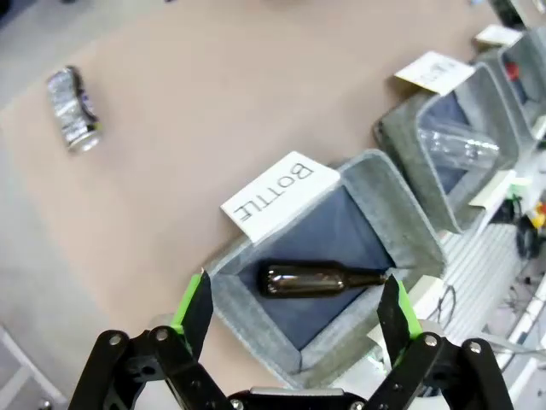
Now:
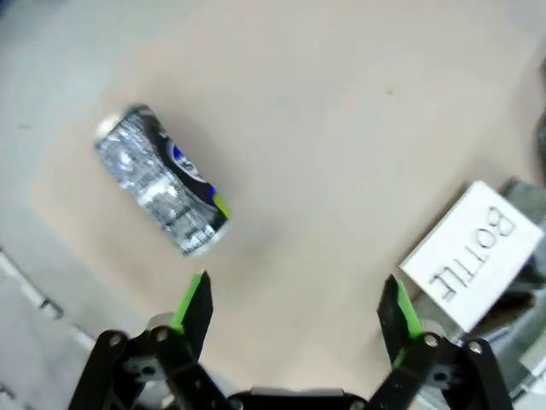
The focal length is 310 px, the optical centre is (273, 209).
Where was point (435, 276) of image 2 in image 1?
[240, 207]
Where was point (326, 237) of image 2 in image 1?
[163, 171]
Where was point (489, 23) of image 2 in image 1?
[325, 48]
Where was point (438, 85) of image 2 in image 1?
[263, 85]
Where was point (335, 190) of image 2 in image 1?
[174, 140]
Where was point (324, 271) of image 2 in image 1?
[160, 196]
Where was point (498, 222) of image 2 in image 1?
[299, 171]
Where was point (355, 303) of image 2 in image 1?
[183, 231]
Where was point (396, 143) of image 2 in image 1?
[222, 117]
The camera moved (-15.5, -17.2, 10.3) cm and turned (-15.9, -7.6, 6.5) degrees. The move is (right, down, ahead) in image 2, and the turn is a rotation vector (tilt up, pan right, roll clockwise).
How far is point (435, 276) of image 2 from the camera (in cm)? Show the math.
Match in image 1: (240, 207)
Lens distortion: too large to triangulate
Depth by eye ≈ 27.0 cm
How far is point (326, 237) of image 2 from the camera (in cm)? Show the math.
Match in image 1: (163, 171)
Lens distortion: small
With the camera's turn undone = (163, 171) rotated by (15.9, 7.6, -6.5) degrees = (193, 93)
Parallax in y = 93 - 237 = -144 px
Pixels from centre = 93 - 209 = -116 px
Depth = (focal length × move down - pixels from centre × move ahead) / parallax = (310 × (-17.2) - (-116) × 10.3) / (-144) = (-5332 - (-1194.8)) / (-144) = -4137.2 / (-144) = 28.7 cm
